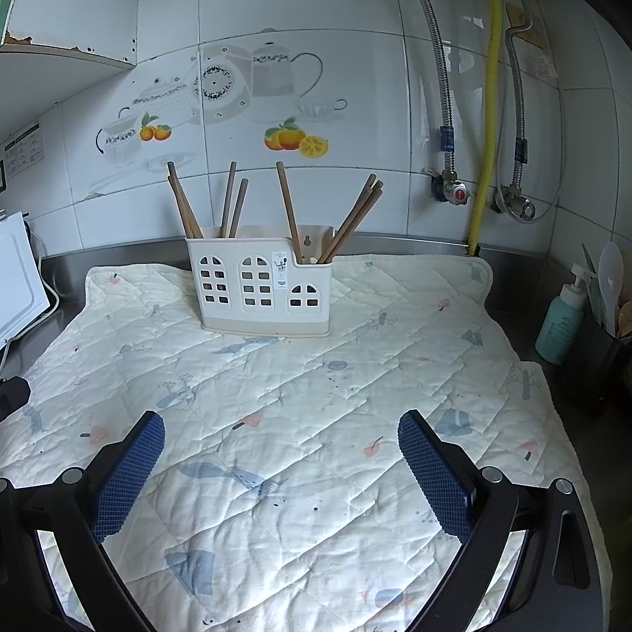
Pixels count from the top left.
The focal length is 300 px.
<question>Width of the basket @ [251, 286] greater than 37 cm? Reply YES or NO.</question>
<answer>NO</answer>
